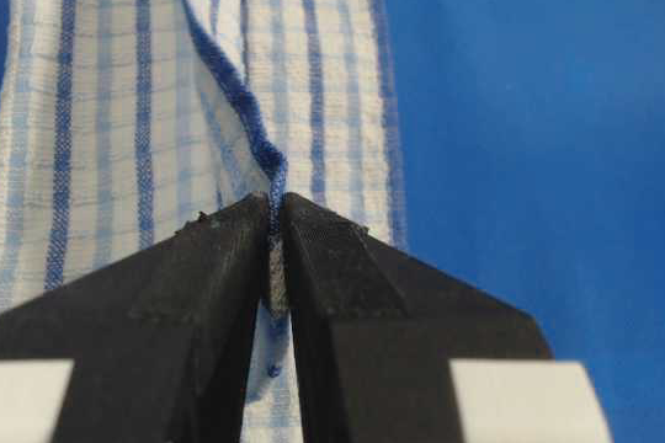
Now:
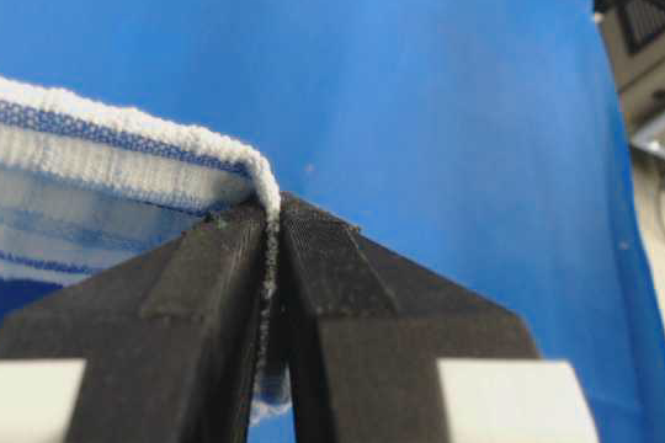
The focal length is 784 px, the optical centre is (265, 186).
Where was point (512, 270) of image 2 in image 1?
out of view
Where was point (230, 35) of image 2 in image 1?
out of view
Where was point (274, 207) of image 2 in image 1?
moved
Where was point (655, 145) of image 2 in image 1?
out of view
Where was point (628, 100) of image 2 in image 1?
out of view
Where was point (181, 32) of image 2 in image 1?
out of view
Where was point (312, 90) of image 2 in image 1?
out of view
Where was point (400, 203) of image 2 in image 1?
out of view
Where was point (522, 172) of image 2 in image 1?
out of view
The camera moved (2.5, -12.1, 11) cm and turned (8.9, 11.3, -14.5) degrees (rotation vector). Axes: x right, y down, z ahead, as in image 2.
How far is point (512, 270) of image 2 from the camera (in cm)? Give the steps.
In image 1: out of view, so can't triangulate
Estimated depth ~ 34.5 cm
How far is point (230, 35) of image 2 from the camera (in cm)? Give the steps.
In image 1: out of view, so can't triangulate
Estimated depth ~ 34.0 cm
